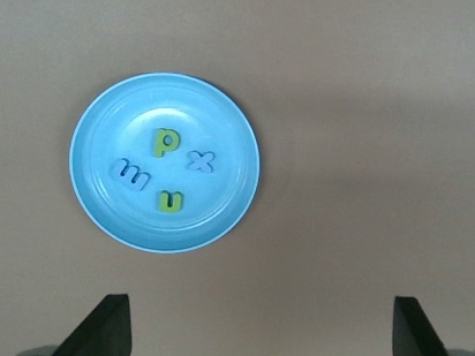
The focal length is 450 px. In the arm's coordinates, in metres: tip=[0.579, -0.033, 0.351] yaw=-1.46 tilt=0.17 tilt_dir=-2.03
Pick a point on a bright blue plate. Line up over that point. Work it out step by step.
Bright blue plate: at (112, 116)
Going straight down, the gripper lands at: (237, 154)
Error right in the image ~ -0.132 m
Error up in the image ~ 0.047 m
Image right, in the arm's axes = (cos(yaw), sin(yaw)) = (cos(-1.46), sin(-1.46)) = (0.111, -0.994)
Image up, in the arm's axes = (-sin(yaw), cos(yaw)) = (0.994, 0.111)
Move = error right * image right + error up * image up = -0.132 * (0.111, -0.994) + 0.047 * (0.994, 0.111) = (0.032, 0.136) m
Goal = tip + move = (0.579, -0.033) + (0.032, 0.136) = (0.611, 0.103) m
Distance to move = sqrt(0.032**2 + 0.136**2) = 0.140 m
Lined up before moving (within 0.02 m)? 0.140 >= 0.02, so no
